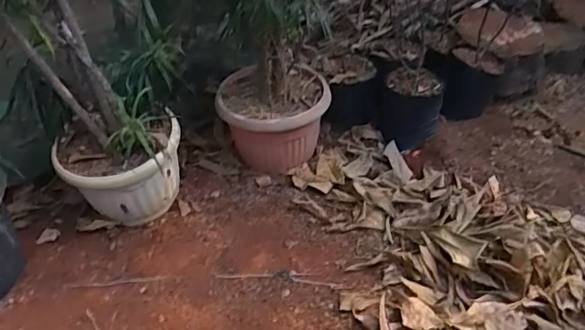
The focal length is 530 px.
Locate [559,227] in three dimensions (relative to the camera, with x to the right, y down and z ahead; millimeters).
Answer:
(820, 191, 1626)

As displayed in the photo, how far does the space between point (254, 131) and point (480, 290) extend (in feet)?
2.667

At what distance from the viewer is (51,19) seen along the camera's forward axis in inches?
51.06

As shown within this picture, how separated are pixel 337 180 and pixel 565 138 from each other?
880 mm

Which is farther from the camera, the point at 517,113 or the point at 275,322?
the point at 517,113

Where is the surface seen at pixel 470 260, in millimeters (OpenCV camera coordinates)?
(485, 261, 1445)

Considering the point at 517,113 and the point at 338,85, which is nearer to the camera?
the point at 338,85

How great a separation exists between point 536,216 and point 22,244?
1522 millimetres

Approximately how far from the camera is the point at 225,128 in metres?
1.889

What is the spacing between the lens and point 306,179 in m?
1.806

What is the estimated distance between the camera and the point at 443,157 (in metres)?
1.861

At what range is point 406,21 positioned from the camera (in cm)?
213.0

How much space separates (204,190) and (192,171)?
16.9 cm

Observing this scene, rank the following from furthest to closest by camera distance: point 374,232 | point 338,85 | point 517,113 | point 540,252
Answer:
point 517,113
point 338,85
point 374,232
point 540,252

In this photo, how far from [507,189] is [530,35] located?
25.47 inches

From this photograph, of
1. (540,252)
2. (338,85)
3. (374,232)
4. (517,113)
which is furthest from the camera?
(517,113)

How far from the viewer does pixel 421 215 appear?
1615 mm

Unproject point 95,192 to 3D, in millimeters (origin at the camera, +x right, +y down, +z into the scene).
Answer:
(-603, 85, 1619)

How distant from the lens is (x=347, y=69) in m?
1.929

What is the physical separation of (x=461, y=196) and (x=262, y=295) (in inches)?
26.65

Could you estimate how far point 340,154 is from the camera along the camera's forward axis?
1838mm

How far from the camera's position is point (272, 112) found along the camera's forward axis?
1.697 meters

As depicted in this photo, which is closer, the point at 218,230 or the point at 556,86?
the point at 218,230
